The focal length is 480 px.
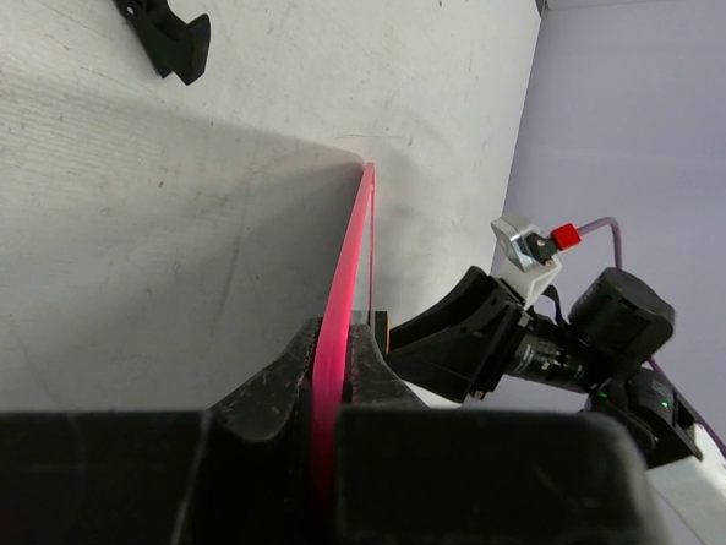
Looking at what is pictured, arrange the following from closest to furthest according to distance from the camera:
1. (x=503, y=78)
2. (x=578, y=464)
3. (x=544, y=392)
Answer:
(x=578, y=464) → (x=503, y=78) → (x=544, y=392)

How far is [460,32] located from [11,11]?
456 millimetres

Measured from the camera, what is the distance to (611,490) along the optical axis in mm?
32

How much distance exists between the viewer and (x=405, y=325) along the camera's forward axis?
441mm

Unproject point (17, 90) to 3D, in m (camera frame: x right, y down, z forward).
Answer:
(-0.130, -0.069, 0.178)

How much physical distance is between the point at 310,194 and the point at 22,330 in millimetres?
201

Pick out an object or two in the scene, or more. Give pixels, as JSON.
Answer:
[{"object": "flat white pink-rimmed board", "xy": [360, 244]}]

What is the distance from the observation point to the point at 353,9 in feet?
1.146

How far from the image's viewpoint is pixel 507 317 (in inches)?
15.28

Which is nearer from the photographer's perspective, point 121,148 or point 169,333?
point 121,148

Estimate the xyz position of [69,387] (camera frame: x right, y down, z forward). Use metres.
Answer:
(-0.136, 0.053, 0.217)

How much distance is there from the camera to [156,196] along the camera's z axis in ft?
0.780

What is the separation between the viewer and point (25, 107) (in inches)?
7.11

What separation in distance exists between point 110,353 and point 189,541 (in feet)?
0.730

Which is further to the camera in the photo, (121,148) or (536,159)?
(536,159)

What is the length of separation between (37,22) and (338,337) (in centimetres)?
17.5

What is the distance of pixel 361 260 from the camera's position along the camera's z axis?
1.400 feet

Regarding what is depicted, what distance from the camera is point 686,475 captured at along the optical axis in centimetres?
39.9
